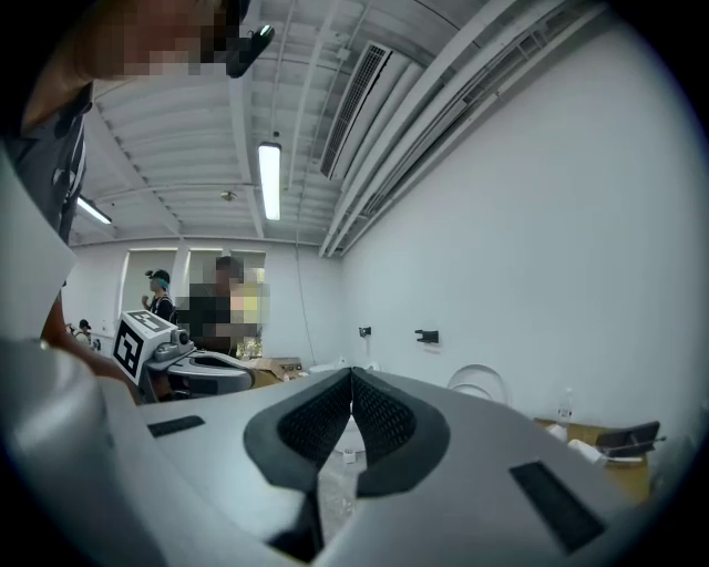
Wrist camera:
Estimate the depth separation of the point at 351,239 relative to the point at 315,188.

About 79 centimetres

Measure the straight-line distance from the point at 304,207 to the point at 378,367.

About 222 centimetres

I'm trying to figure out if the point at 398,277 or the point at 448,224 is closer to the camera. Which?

The point at 448,224

